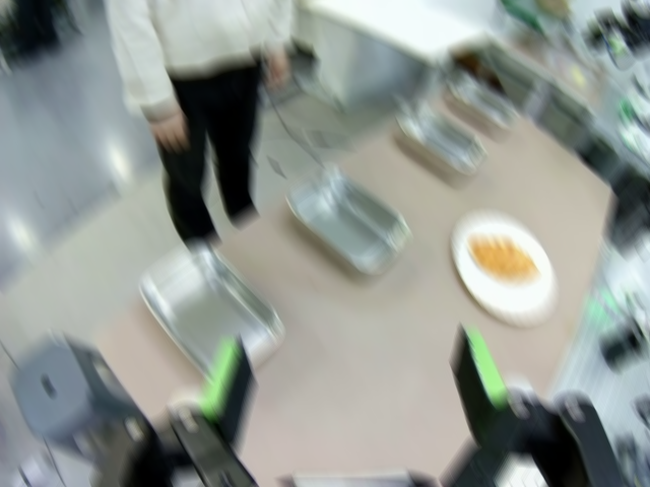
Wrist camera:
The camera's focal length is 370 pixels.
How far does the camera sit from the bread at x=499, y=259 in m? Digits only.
0.61
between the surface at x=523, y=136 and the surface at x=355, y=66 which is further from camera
surface at x=355, y=66
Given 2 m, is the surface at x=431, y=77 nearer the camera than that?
Yes.
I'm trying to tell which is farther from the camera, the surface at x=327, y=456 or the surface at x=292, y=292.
surface at x=292, y=292
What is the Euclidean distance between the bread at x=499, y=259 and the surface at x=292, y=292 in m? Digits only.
0.37
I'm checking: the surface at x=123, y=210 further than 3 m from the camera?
No.
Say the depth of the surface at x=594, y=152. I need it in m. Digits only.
2.25
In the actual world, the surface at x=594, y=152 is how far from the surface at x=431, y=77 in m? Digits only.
1.84
